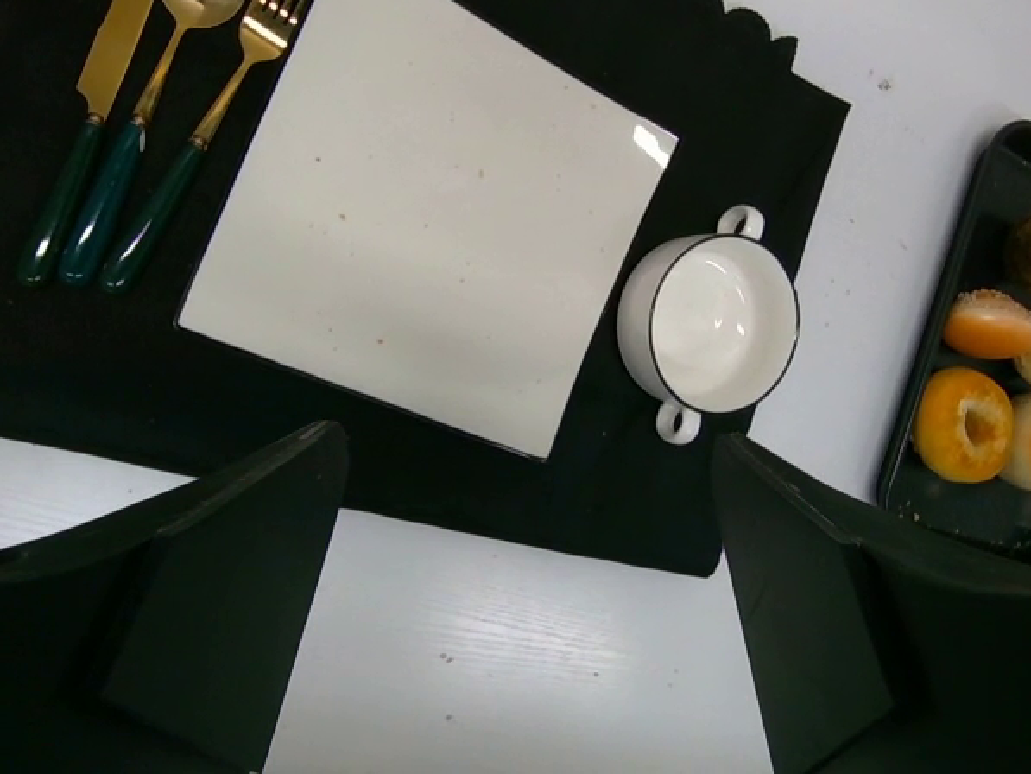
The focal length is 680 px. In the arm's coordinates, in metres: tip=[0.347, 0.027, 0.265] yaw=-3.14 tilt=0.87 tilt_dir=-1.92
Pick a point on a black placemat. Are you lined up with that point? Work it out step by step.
Black placemat: at (101, 377)
Spot straight below the gripper: (378, 364)
Gap right in the picture ≈ -0.132 m
Gap up in the picture ≈ -0.004 m
Picture right, in the arm's axes = (cos(yaw), sin(yaw)) = (cos(-3.14), sin(-3.14)) = (-1.000, -0.002)
Picture up, in the arm's axes = (-sin(yaw), cos(yaw)) = (0.002, -1.000)
Move = gap right × picture right + gap up × picture up = -0.132 × (-1.000, -0.002) + (-0.004) × (0.002, -1.000) = (0.132, 0.004) m
Goal = tip + move = (0.347, 0.027) + (0.132, 0.004) = (0.479, 0.031) m
Length of the move = √(0.132² + 0.004²) = 0.132 m
Lined up (within 0.02 m)? 0.132 ≥ 0.02, so no
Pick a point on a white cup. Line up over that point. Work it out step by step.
White cup: at (708, 308)
Spot straight below the gripper: (378, 364)
Gap right in the picture ≈ 0.206 m
Gap up in the picture ≈ 0.032 m
Picture right, in the arm's axes = (cos(yaw), sin(yaw)) = (cos(-3.14), sin(-3.14)) = (-1.000, -0.002)
Picture up, in the arm's axes = (-sin(yaw), cos(yaw)) = (0.002, -1.000)
Move = gap right × picture right + gap up × picture up = 0.206 × (-1.000, -0.002) + 0.032 × (0.002, -1.000) = (-0.206, -0.032) m
Goal = tip + move = (0.347, 0.027) + (-0.206, -0.032) = (0.141, -0.005) m
Length of the move = √((-0.206)² + (-0.032)²) = 0.208 m
Lined up before the move (within 0.02 m)? 0.208 ≥ 0.02, so no
